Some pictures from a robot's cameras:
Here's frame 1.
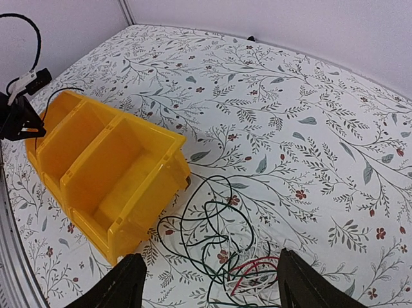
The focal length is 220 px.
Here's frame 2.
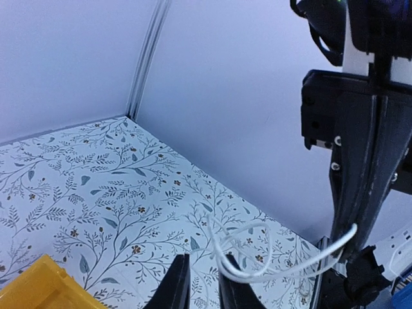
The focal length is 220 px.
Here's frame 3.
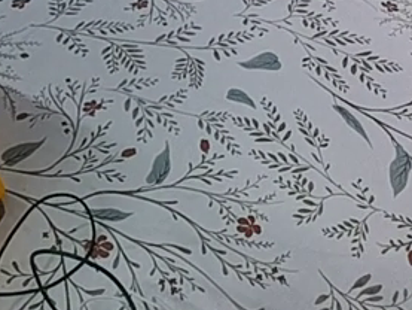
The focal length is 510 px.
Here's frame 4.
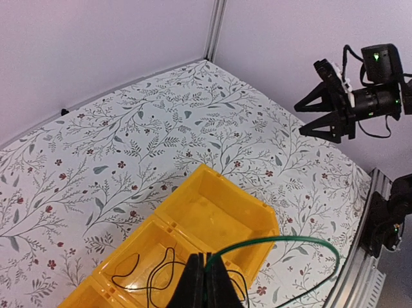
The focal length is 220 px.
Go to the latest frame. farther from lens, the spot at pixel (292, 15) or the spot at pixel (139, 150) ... the spot at pixel (292, 15)
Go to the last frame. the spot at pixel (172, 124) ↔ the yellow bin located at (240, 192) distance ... 25.9 cm
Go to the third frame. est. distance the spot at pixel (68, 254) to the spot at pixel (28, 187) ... 5.7 cm
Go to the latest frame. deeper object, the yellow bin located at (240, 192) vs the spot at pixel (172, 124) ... the spot at pixel (172, 124)
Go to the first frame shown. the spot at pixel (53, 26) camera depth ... 60.5 cm
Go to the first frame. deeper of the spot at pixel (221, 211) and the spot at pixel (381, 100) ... the spot at pixel (381, 100)
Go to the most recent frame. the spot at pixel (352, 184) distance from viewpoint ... 49.2 cm
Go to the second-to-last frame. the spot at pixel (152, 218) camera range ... 30.7 cm
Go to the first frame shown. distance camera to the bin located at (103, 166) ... 30.1 cm
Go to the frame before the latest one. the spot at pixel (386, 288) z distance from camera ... 28.8 cm
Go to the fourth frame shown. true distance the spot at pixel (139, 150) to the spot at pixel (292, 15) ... 56.9 cm
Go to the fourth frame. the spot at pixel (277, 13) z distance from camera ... 55.4 cm
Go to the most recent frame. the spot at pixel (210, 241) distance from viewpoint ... 34.9 cm
